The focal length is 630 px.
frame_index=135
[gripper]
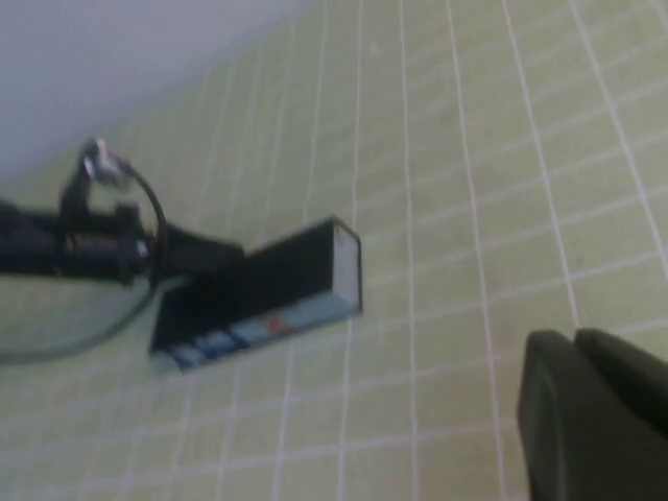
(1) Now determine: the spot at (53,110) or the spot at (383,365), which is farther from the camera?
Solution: spot at (53,110)
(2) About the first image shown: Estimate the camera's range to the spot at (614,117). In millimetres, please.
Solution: 401
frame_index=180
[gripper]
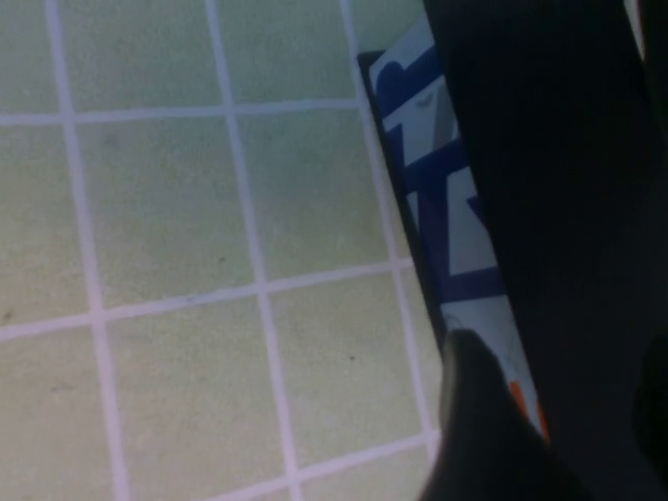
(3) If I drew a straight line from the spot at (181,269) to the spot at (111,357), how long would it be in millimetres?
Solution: 26
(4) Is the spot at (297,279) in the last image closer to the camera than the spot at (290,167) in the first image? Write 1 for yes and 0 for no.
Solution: 1
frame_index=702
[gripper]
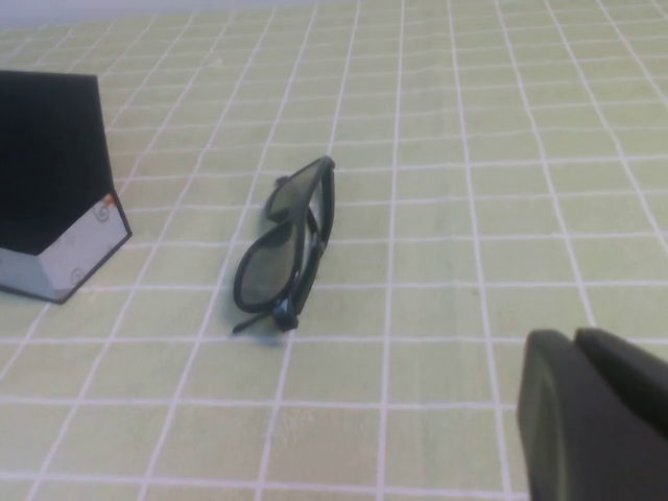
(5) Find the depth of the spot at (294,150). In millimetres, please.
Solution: 477
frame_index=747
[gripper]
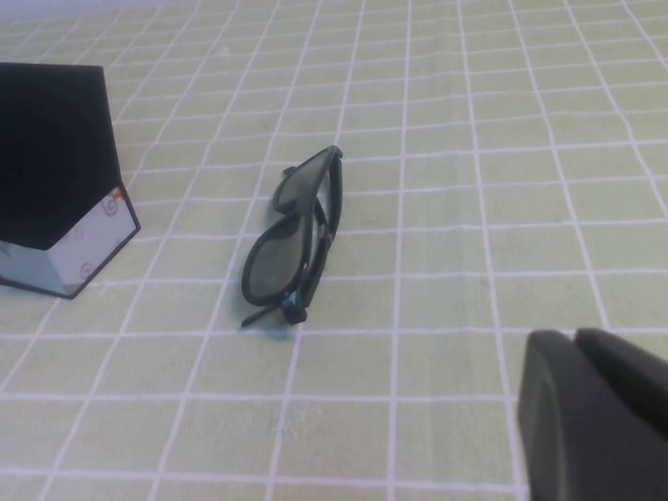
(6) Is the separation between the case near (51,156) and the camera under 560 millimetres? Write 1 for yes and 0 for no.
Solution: 1
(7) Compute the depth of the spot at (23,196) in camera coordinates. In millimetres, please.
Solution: 382
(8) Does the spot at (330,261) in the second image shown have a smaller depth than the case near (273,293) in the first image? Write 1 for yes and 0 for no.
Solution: 1
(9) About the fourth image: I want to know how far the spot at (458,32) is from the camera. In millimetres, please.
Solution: 582
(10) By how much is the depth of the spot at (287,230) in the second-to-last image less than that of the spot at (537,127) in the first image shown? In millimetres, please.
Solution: 69
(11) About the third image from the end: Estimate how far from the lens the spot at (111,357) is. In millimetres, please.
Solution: 146
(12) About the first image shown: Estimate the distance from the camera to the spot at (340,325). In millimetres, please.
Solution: 442
